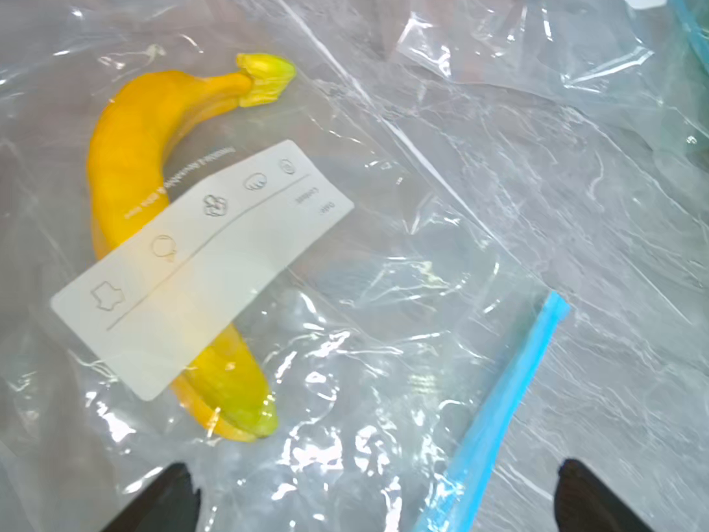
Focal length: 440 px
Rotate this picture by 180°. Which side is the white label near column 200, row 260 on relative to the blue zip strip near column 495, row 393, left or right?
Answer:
right
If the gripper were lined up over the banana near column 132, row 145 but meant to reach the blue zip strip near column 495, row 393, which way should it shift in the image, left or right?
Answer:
right
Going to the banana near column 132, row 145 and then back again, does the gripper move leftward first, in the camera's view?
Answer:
yes
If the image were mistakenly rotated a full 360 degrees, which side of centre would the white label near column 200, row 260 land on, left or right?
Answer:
left
